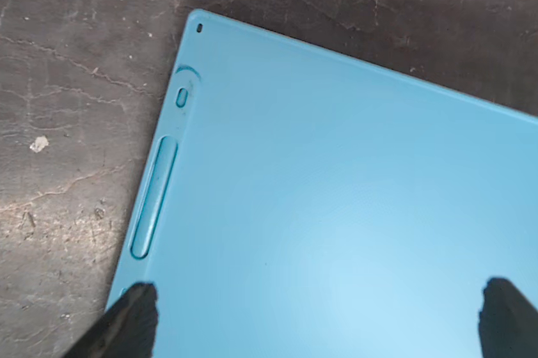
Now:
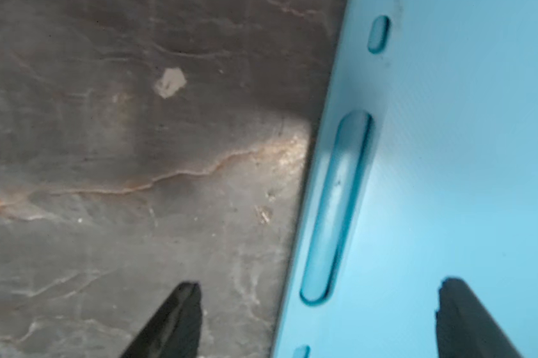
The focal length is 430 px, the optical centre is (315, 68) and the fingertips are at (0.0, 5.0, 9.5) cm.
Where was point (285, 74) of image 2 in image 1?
[103, 133]
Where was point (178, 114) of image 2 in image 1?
[44, 160]
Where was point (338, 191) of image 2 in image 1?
[156, 184]
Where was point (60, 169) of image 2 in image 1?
out of view
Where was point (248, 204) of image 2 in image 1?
[89, 207]
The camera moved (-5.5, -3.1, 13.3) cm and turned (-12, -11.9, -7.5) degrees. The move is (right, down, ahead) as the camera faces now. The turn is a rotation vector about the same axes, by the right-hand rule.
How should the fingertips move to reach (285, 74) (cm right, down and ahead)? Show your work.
In image 1: (103, 133)
Lens distortion: small
With the camera's turn undone = (103, 133) rotated by (12, 11.9, 7.5) degrees = (205, 20)
Disparity in x = 205 − 285 = -80 px
Pixels from centre = 205 − 315 = -110 px
Depth = (focal length × move right − pixels from centre × move ahead) ÷ disparity = (430 × (-5.5) − (-110) × 13.3) ÷ (-80) = (-2365 − (-1463)) ÷ (-80) = -902 ÷ (-80) = 11.3 cm
Right of the camera = (x − centre x) × depth ÷ focal length = (285 − 315) × 11.3 ÷ 430 = -0.8 cm
Down from the camera = (y − centre y) × depth ÷ focal length = (74 − 68) × 11.3 ÷ 430 = 0.2 cm
From the fingertips = (right, down, depth) − fingertips = (-0.8, 0.2, 11.3) − (0.0, 5.0, 9.5) = (-0.8, -4.8, 1.8) cm
Between the fingers? no
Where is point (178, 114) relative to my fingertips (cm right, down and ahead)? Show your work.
In image 1: (44, 160)
Lens distortion: small, but non-square pixels can throw off triangulation
Estimated depth ≈ 11.0 cm
Right of the camera = (x − centre x) × depth ÷ focal length = (178 − 315) × 11.0 ÷ 430 = -3.5 cm
Down from the camera = (y − centre y) × depth ÷ focal length = (114 − 68) × 11.0 ÷ 430 = 1.2 cm
From the fingertips = (right, down, depth) − fingertips = (-3.5, 1.2, 11.0) − (0.0, 5.0, 9.5) = (-3.5, -3.8, 1.5) cm
Between the fingers? no
